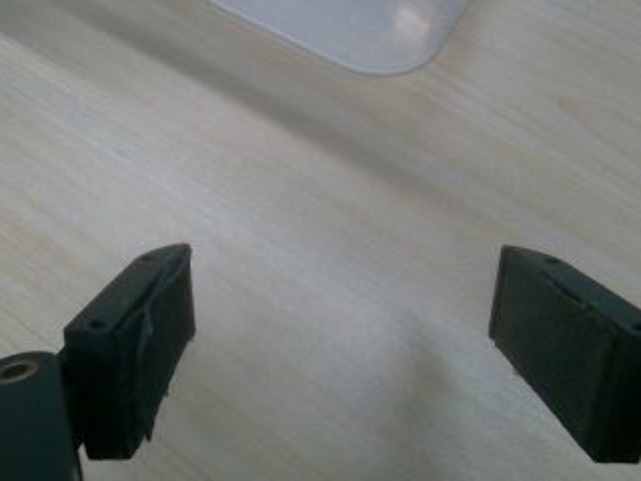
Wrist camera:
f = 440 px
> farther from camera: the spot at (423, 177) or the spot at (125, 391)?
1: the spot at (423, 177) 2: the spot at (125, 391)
1
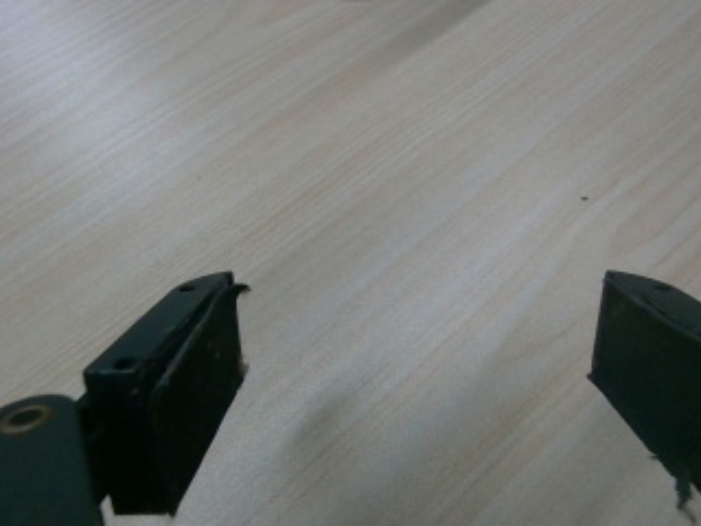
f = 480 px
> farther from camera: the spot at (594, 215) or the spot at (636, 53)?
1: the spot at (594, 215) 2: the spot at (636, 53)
2
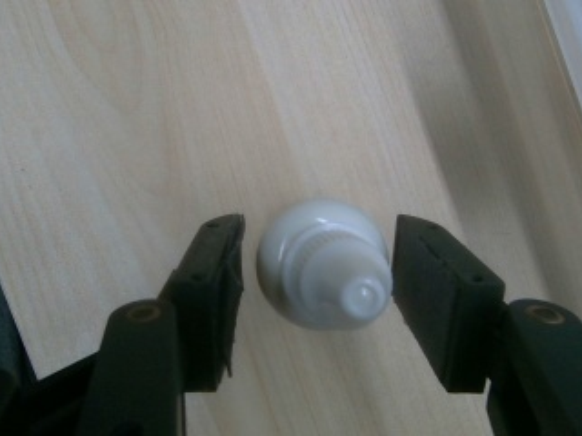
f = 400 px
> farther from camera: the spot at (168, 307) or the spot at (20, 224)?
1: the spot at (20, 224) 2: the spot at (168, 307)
1
